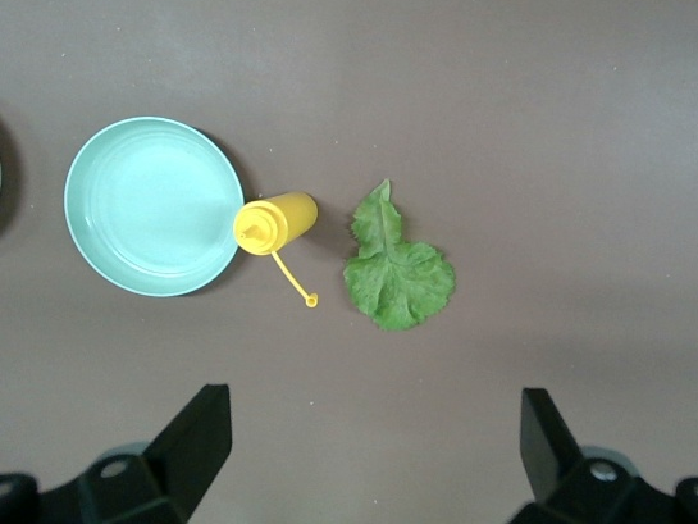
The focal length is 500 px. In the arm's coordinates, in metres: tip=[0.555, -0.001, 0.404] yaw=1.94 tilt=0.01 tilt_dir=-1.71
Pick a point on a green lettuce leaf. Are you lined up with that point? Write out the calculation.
Green lettuce leaf: pixel (400, 281)
Going straight down, the gripper lands at: (404, 232)
Gap right in the picture ≈ -0.005 m
Gap up in the picture ≈ -0.054 m
Picture right, in the arm's axes = (cos(yaw), sin(yaw)) = (cos(1.94), sin(1.94)) = (-0.361, 0.933)
Picture up, in the arm's axes = (-sin(yaw), cos(yaw)) = (-0.933, -0.361)
Move = gap right * picture right + gap up * picture up = -0.005 * (-0.361, 0.933) + (-0.054) * (-0.933, -0.361) = (0.052, 0.015) m
New position = tip + move = (0.555, -0.001) + (0.052, 0.015) = (0.607, 0.014) m
Length of the move = sqrt(0.052^2 + 0.015^2) = 0.054 m
Lined up (within 0.02 m)? 0.054 >= 0.02, so no
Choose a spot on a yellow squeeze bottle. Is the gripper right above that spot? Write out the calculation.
Yellow squeeze bottle: pixel (265, 223)
Going straight down, the gripper lands at: (404, 232)
Gap right in the picture ≈ -0.112 m
Gap up in the picture ≈ 0.029 m
Picture right, in the arm's axes = (cos(yaw), sin(yaw)) = (cos(1.94), sin(1.94)) = (-0.361, 0.933)
Picture up, in the arm's axes = (-sin(yaw), cos(yaw)) = (-0.933, -0.361)
Move = gap right * picture right + gap up * picture up = -0.112 * (-0.361, 0.933) + 0.029 * (-0.933, -0.361) = (0.013, -0.115) m
New position = tip + move = (0.555, -0.001) + (0.013, -0.115) = (0.568, -0.116) m
Length of the move = sqrt(0.013^2 + (-0.115)^2) = 0.116 m
Lined up (within 0.02 m)? 0.116 >= 0.02, so no
